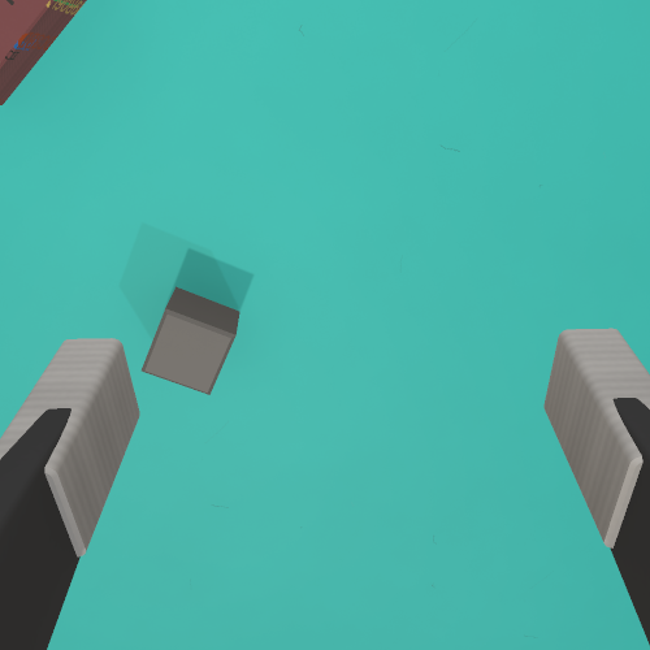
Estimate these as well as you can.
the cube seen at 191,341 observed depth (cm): 25
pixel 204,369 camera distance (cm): 26
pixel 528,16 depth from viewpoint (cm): 24
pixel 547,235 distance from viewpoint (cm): 28
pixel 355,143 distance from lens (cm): 26
